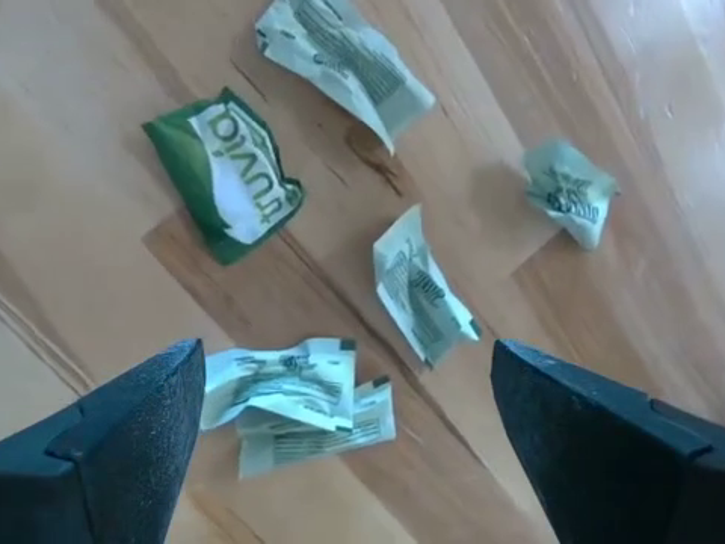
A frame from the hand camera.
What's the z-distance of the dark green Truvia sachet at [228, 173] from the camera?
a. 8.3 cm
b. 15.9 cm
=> b
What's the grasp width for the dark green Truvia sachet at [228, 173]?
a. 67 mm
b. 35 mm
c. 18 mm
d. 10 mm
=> b
